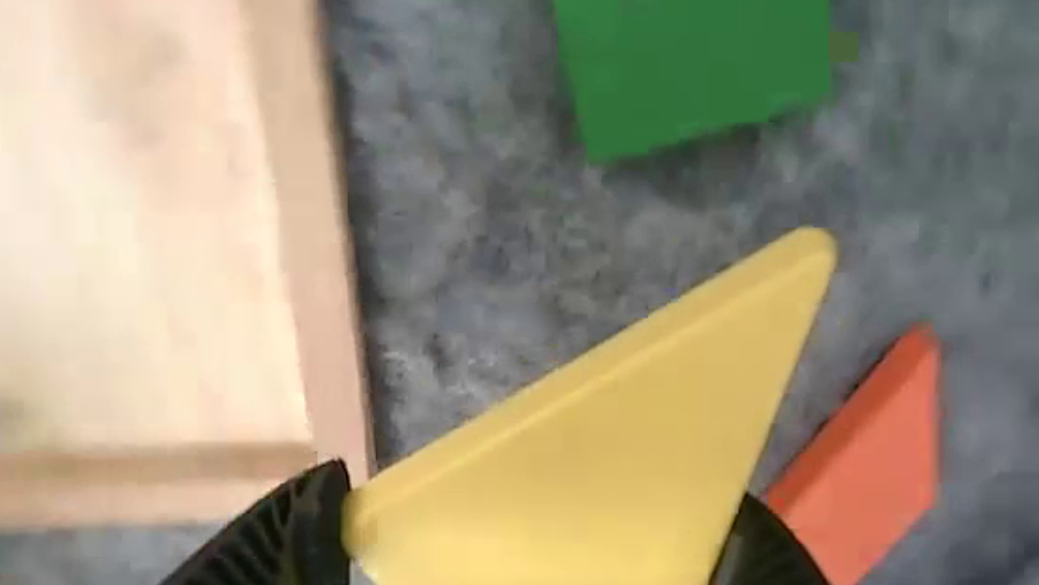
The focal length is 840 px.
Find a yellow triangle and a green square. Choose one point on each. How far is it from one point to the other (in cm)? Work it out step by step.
Yellow triangle: pixel (547, 540), depth ≈ 11.5 cm
Green square: pixel (694, 14), depth ≈ 11.9 cm
Offset across the image ≈ 7.6 cm
Depth offset = 11.9 − 11.5 = 0.4 cm
Distance = √(offset across the image² + depth offset²) = √(7.6² + 0.4²) = 7.6 cm
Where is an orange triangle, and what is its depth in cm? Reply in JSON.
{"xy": [861, 484], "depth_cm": 16.4}
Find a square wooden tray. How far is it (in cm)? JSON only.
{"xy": [96, 320], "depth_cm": 15.1}
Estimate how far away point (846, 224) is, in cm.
14.5
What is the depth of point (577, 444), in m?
0.107
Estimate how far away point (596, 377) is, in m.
0.103
